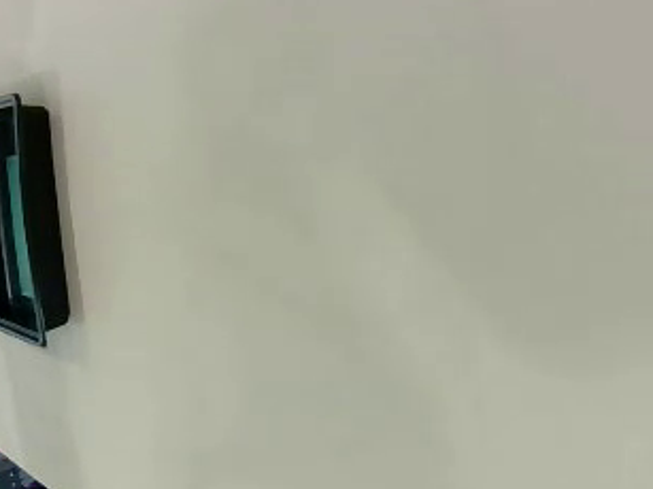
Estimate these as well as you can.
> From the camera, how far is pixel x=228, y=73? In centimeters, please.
Around 37.6 cm.
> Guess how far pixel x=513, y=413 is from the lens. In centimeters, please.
Its depth is about 28.1 cm.
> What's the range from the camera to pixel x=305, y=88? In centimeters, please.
The depth is 33.8 cm.
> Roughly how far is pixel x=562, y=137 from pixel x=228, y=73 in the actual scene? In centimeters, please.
Approximately 18.5 cm.
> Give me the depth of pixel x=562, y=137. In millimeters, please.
Looks like 252 mm.
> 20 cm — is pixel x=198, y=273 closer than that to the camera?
No
